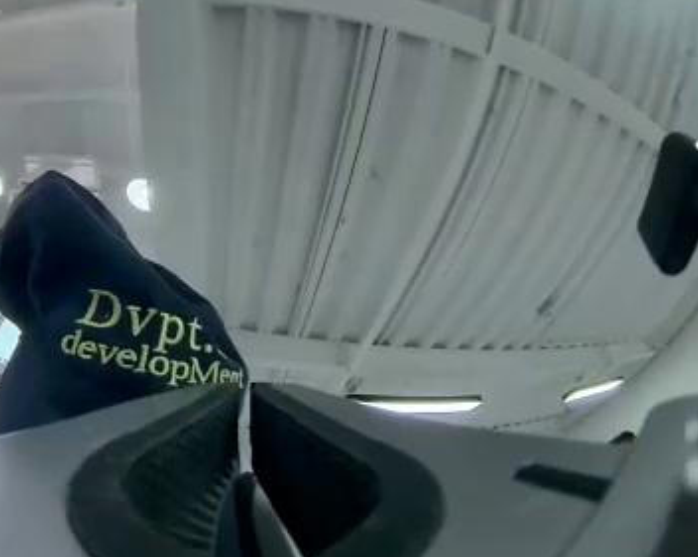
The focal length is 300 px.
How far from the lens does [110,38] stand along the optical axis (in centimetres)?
239.4

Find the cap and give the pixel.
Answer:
(102, 318)

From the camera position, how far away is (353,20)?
0.931 m

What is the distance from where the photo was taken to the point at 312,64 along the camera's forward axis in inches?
40.55

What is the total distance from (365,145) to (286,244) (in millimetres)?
671

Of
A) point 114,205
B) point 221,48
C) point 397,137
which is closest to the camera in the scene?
point 221,48

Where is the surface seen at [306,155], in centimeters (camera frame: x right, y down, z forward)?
(-17.3, -55.7, 129.3)

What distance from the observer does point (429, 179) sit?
1.484m

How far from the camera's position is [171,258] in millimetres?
1298

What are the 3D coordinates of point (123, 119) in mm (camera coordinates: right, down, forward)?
(-3134, -2311, 3121)

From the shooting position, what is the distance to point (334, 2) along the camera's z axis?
0.754 metres

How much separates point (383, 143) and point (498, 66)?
24.65 inches

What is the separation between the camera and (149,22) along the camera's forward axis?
61.5 centimetres

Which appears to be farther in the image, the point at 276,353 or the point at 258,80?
the point at 276,353

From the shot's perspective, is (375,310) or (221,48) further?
(375,310)

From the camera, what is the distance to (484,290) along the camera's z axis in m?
2.143

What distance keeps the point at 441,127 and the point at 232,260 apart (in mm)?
1284

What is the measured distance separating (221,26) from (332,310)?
170.8 cm
